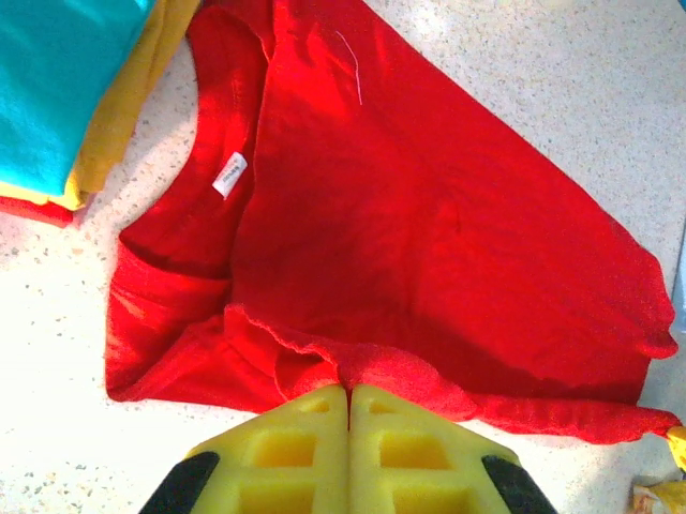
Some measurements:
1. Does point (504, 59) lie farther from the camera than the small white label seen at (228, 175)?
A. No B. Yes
B.
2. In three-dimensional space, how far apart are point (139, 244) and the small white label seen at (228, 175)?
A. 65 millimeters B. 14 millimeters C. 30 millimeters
A.
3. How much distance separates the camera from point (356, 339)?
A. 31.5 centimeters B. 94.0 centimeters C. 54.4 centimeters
A.
